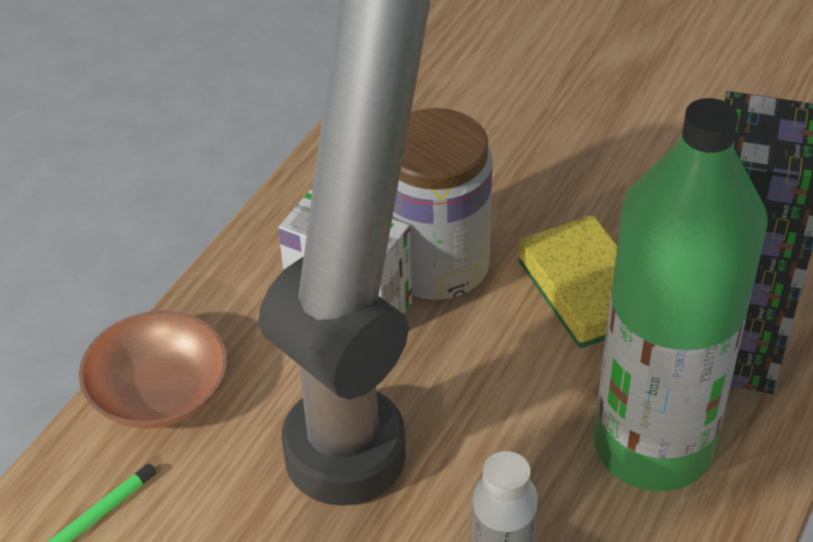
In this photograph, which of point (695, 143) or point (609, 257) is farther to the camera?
point (609, 257)

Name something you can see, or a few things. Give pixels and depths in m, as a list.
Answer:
- bowl (152, 368): 1.076 m

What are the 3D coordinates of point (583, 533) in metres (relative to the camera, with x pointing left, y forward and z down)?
(-0.123, 0.971, 0.182)

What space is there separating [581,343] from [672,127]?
0.281m

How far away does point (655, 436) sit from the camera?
948 millimetres

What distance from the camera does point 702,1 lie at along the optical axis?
1395mm

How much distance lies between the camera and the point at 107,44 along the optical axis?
9.202 ft

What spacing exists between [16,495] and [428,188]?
0.372 meters

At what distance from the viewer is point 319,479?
0.968 meters

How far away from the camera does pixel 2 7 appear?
9.516 feet

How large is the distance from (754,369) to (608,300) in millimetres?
124

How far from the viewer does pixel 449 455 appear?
3.342 feet

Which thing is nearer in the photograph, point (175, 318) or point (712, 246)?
point (712, 246)

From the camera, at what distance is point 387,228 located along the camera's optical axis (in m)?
0.854

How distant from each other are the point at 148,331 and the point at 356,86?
380 mm

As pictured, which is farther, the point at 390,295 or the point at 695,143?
the point at 390,295

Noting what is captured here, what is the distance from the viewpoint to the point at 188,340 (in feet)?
3.551

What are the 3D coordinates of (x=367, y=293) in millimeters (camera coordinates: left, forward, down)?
(25, 873, 14)
